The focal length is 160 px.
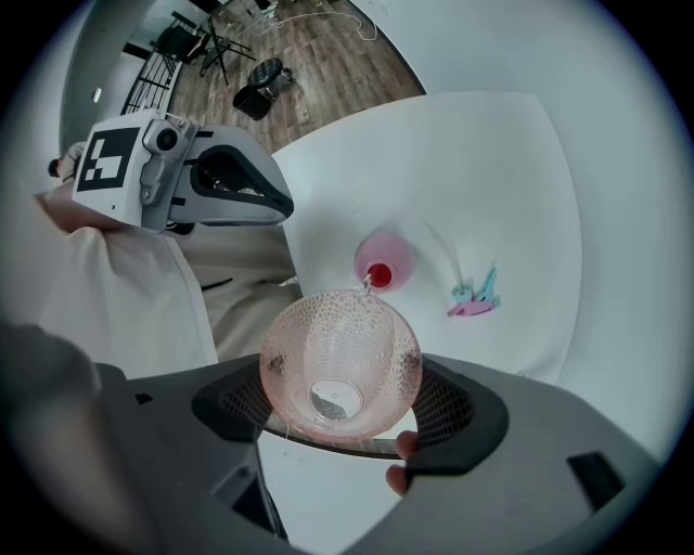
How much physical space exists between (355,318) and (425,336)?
0.835 ft

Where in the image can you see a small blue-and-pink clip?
(476,299)

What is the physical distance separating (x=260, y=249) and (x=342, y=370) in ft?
1.302

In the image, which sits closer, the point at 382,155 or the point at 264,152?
the point at 264,152

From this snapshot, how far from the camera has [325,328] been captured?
89 millimetres

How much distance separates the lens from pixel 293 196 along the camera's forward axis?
30.3 centimetres

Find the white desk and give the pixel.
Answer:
[487, 163]

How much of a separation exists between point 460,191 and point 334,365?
0.299 meters

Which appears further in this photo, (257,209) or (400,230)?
(400,230)

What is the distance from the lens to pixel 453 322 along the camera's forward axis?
0.846 feet

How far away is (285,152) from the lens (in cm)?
28.7

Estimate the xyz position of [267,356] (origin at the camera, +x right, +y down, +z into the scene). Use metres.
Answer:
(-0.038, 0.039, 0.071)

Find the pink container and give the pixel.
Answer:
(382, 263)

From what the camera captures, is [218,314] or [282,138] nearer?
[218,314]

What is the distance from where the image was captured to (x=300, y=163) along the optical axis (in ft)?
0.929

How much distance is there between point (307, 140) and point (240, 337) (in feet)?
1.237

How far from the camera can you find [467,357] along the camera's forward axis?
0.853 feet

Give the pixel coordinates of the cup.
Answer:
(339, 357)

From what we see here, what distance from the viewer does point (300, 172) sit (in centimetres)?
28.7

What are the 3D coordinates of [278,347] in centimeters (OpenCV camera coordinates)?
(-3.3, 3.6, 7.5)

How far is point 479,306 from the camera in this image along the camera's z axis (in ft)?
0.748
